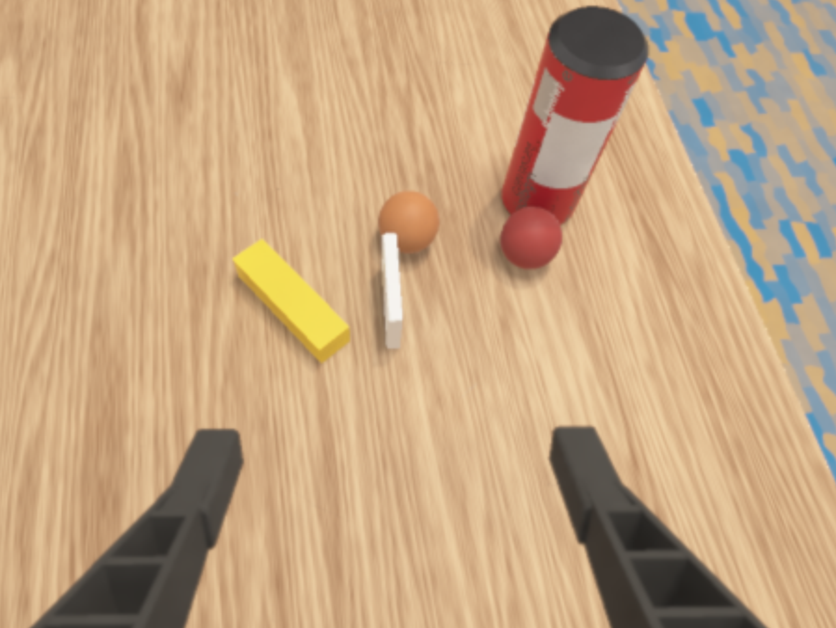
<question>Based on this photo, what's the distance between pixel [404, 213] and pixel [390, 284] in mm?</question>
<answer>52</answer>
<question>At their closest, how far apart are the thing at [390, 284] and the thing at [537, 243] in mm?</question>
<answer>69</answer>
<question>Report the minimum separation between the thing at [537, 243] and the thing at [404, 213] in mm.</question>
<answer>40</answer>
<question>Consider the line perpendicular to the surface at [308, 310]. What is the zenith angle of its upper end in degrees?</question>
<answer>0</answer>
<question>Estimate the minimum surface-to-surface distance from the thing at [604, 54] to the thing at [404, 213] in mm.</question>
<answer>53</answer>
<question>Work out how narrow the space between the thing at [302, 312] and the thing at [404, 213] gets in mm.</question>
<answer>59</answer>
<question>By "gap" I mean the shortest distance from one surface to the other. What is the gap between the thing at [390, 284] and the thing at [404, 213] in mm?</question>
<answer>4</answer>
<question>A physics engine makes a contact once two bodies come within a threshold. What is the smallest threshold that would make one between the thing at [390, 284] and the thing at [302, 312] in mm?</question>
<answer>23</answer>
